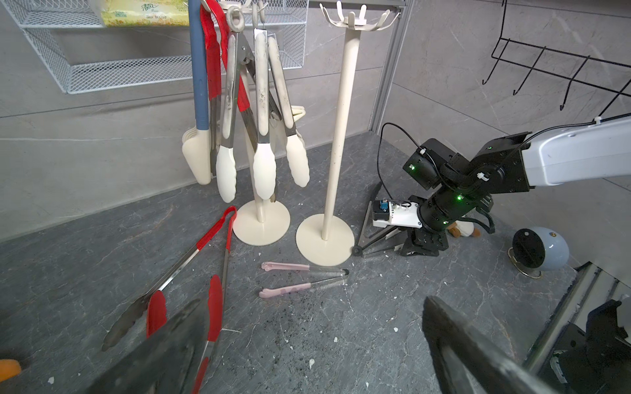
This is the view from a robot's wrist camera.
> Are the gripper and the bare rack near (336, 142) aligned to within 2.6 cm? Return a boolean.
False
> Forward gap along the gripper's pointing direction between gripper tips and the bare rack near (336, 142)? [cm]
~30.2 cm
